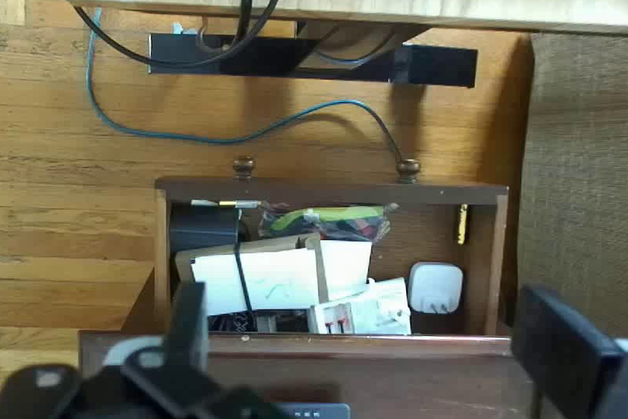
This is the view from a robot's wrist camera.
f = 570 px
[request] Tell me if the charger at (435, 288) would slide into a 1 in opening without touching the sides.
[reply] No.
